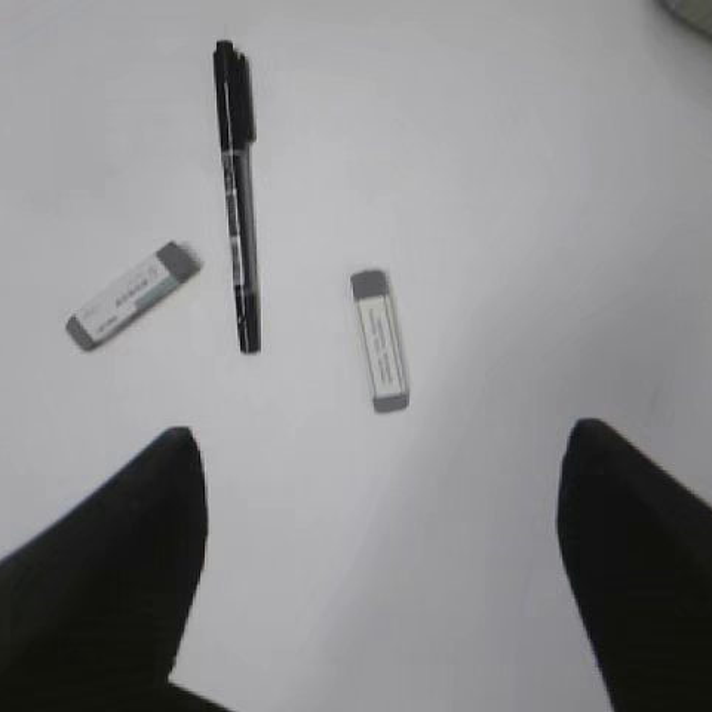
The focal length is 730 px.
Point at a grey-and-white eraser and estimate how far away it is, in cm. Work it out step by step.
Position in the image: (371, 285)
Edge pixels: (368, 270), (394, 410)
Size in pixels = √((394 - 368)² + (410 - 270)²) = 142 px
Real size ≈ 6.3 cm
Distance = focal length · real size / size in pixels = 730 · 6.3 / 142 = 32.4 cm
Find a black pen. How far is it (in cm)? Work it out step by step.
Position in the image: (233, 77)
Edge pixels: (230, 44), (254, 351)
Size in pixels = √((254 - 230)² + (351 - 44)²) = 308 px
Real size ≈ 13.1 cm
Distance = focal length · real size / size in pixels = 730 · 13.1 / 308 = 31.0 cm
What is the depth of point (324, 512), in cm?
32.8
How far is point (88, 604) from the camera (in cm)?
7.8
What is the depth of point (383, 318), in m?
0.314
